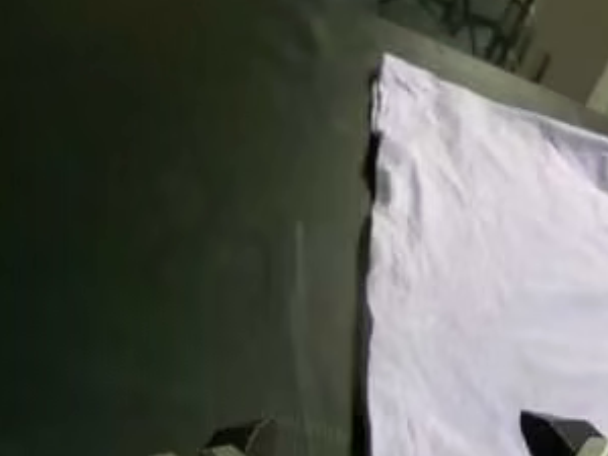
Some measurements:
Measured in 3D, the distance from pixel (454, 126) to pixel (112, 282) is 31.6 centimetres.
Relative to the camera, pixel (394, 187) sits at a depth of 41.5 centimetres.
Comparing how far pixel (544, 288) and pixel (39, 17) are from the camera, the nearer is pixel (544, 288).
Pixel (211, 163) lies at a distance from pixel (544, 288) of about 20.6 centimetres.
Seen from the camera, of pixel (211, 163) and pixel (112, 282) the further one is pixel (211, 163).
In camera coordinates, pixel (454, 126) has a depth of 51.4 centimetres.
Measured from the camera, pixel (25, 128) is 35.5 centimetres away.
